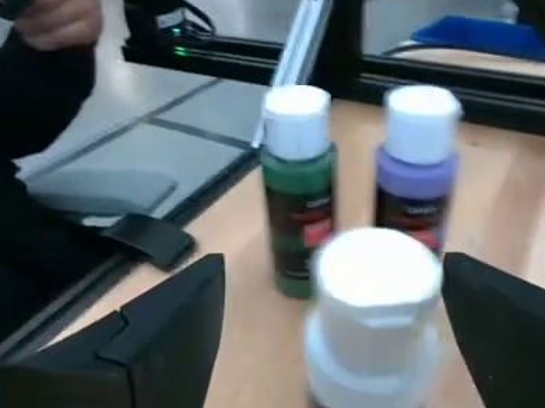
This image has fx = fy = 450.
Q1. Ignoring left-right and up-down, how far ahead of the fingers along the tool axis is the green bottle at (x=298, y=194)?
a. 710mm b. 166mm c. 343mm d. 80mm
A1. d

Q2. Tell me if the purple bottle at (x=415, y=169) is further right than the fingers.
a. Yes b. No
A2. a

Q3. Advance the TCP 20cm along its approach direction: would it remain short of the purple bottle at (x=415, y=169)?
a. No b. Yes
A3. a

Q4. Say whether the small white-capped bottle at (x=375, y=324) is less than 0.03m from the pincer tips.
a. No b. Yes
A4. b

